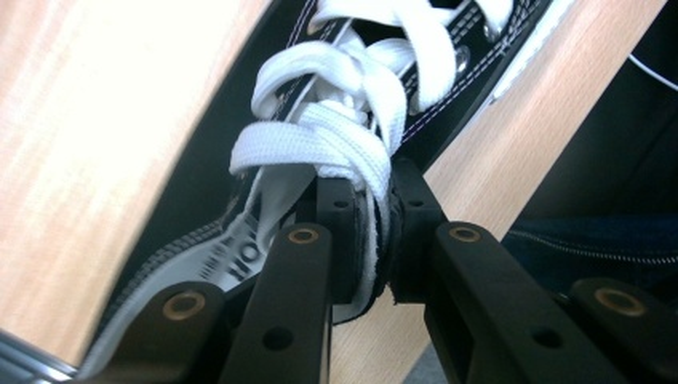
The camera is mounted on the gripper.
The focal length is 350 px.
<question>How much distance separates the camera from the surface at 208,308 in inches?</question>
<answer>2.4 inches</answer>
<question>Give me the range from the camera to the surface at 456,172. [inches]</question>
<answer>6.3 inches</answer>
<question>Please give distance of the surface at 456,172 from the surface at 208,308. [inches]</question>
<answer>5.1 inches</answer>
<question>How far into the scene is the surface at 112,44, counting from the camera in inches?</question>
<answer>5.9 inches</answer>
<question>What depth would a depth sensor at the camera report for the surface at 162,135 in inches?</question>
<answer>6.1 inches</answer>
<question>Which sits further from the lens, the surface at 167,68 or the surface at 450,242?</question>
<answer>the surface at 167,68</answer>
